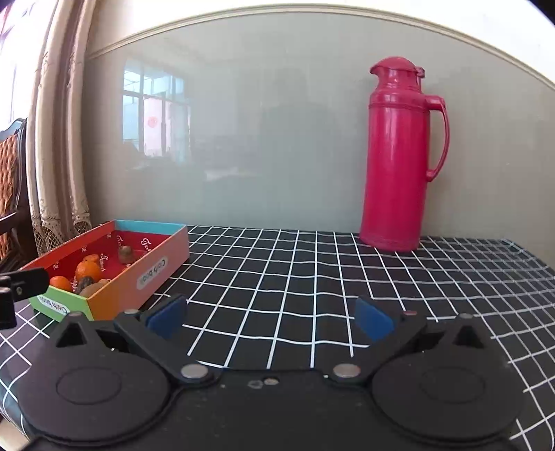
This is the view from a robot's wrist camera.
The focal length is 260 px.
Who is nearer to the camera, the spot at [190, 72] or the spot at [353, 279]?
=> spot at [353, 279]
Estimate how far from the lens the spot at [350, 125] is. [meters] No need to be exact.
=> 0.52
How distant is the spot at [347, 21] from the spot at [420, 306]? [meters] No need to be exact.
=> 0.62
Which one is deeper in the image, the spot at [420, 306] or the spot at [419, 191]?
=> spot at [419, 191]
